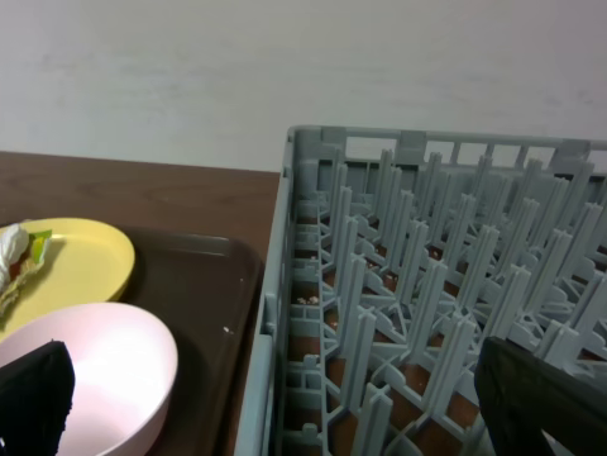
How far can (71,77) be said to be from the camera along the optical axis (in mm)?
565

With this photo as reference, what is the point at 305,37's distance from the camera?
0.527 meters

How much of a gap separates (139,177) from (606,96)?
62.2 centimetres

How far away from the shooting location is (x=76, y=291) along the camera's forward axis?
0.347 meters

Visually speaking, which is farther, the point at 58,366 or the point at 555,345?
the point at 555,345

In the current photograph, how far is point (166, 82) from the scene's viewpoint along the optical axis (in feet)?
1.841

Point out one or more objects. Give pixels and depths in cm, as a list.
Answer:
- white bowl (86, 373): 26.6 cm
- tiny white scrap (228, 331): 32.9 cm

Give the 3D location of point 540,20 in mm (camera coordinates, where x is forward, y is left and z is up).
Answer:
(514, -282, 248)

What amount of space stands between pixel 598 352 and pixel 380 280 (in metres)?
0.169

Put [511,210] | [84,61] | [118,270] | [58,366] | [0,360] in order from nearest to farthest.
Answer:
[58,366], [0,360], [118,270], [511,210], [84,61]

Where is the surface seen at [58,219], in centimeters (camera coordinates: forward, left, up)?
(40.9, 25.8, 0.9)

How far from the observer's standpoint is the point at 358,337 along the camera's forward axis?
0.759 ft

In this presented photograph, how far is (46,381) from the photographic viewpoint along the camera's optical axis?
0.079 metres

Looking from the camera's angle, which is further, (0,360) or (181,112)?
(181,112)

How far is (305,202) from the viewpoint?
0.502 metres

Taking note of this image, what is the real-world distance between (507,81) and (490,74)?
25 millimetres

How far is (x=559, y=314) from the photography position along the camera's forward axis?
1.190 feet

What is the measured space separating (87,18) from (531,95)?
59.6 centimetres
